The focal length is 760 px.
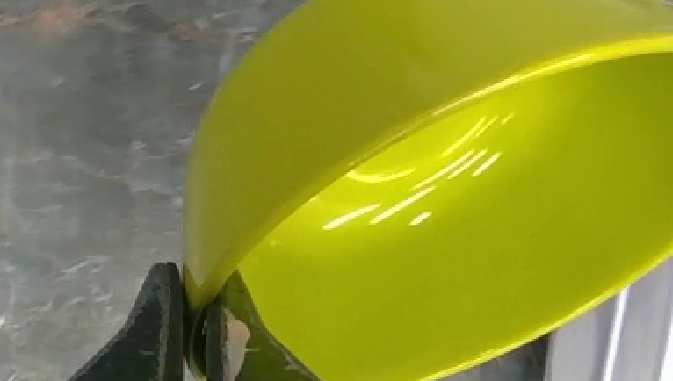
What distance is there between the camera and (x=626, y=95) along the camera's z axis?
173 mm

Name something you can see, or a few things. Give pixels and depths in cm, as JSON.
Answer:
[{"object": "lime-green bowl", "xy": [487, 169], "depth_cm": 19.5}]

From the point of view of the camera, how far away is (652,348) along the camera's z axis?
0.942 feet

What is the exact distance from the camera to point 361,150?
0.10 m

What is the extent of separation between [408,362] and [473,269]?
0.091ft

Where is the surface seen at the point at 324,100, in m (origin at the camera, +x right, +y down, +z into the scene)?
(-0.002, -0.013, 0.114)

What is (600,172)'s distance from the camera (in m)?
0.18

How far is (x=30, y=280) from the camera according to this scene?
24.6 cm

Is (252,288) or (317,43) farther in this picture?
(252,288)

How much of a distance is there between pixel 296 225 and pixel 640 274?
0.253 feet

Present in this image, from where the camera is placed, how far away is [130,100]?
255 millimetres

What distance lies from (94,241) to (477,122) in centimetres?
13.8

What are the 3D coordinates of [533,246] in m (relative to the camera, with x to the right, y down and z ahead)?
(0.046, 0.013, 0.191)

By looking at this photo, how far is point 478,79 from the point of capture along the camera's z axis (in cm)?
10.4

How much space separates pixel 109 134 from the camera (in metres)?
0.25

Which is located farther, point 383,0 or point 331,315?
point 331,315

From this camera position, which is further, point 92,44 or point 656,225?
point 92,44
